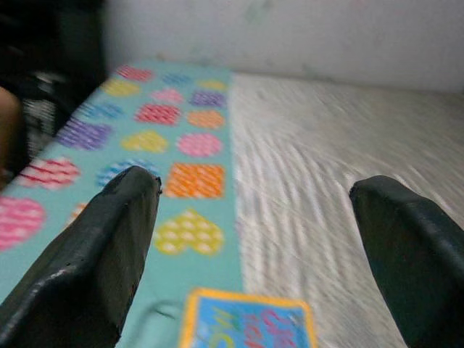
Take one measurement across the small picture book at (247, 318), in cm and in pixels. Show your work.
True span ≈ 18.3 cm
Edges: (184, 318), (311, 318)
Span in the image = 311 − 184 = 127 px
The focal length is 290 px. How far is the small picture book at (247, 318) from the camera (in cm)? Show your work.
Distance from the camera = focal length × true span ÷ span in the image = 290 × 18.3 ÷ 127 = 41.8 cm
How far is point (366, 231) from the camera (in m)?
0.095
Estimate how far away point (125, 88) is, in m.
1.069
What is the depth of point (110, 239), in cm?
6.3
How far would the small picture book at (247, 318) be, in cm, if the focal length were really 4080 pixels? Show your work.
Distance from the camera = focal length × true span ÷ span in the image = 4080 × 18.3 ÷ 127 = 587.9 cm
